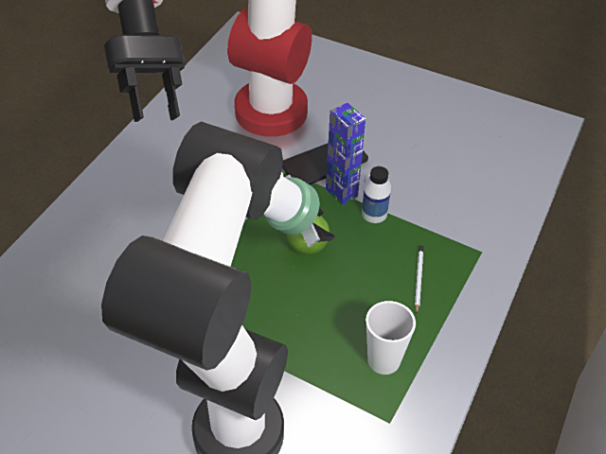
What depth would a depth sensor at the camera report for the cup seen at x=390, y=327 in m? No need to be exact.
1.2
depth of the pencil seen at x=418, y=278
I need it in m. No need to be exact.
1.3
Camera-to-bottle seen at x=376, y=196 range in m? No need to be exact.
1.3
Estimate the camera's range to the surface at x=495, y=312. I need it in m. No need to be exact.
1.3
